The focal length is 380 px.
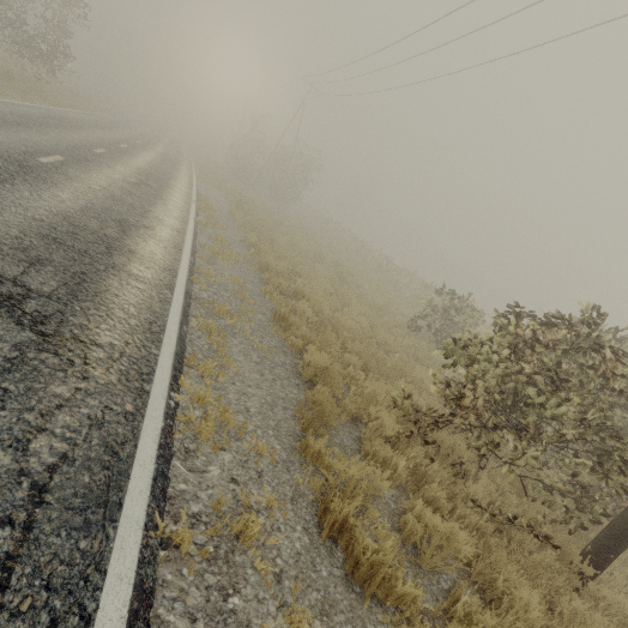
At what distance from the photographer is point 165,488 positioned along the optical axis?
309 centimetres

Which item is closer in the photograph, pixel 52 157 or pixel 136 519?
pixel 136 519

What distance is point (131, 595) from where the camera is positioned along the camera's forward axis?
7.41ft

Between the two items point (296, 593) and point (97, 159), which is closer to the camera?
point (296, 593)

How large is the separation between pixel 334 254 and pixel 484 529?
19.0 metres

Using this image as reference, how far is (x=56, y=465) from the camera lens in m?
2.61

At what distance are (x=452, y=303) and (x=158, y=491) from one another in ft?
39.7

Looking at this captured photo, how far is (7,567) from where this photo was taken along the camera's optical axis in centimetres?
200

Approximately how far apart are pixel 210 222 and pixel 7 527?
12.6 metres

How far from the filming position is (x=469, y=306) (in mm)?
13150

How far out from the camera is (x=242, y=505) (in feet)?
11.3

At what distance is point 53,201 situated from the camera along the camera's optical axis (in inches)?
260

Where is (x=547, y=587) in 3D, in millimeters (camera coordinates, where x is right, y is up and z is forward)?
(2618, -3073, 4573)

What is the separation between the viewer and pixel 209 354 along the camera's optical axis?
17.7 feet

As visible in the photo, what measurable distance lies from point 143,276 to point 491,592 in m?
6.09

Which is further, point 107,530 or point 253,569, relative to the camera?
point 253,569

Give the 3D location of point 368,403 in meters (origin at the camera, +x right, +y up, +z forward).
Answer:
(0.86, -1.41, 6.23)

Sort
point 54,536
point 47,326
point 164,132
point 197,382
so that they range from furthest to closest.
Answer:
point 164,132 > point 197,382 > point 47,326 > point 54,536

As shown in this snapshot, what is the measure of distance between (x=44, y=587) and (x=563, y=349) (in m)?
6.38

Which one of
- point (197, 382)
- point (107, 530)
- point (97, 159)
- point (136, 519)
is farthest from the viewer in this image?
point (97, 159)

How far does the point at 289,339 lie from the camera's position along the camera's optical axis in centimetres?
724

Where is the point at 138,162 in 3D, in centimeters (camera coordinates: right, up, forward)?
(-738, 639, 1555)

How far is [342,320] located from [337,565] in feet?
22.6
